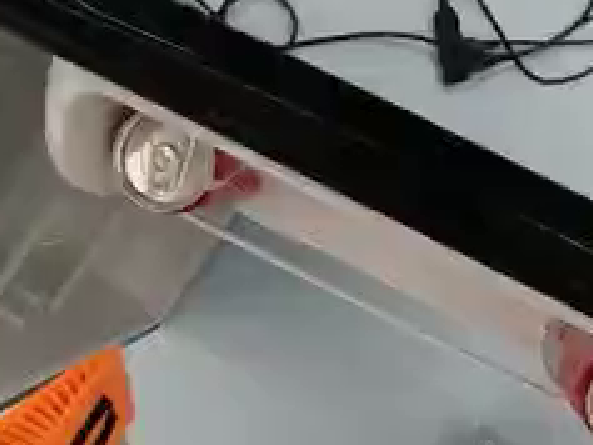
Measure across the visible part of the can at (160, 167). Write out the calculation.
Real size: about 5.5 cm
Endpoints: (113, 149), (211, 186)
Apparent size = sqrt((211 - 113)^2 + (186 - 149)^2) = 105 px
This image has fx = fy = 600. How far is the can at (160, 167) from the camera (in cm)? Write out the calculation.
Depth = focal length * real size / apparent size = 600 * 5.5 / 105 = 31.4 cm
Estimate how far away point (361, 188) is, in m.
0.231
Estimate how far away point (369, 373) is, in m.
1.047
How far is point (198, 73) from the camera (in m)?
0.226
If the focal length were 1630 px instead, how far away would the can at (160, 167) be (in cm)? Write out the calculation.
Depth = focal length * real size / apparent size = 1630 * 5.5 / 105 = 85.4 cm
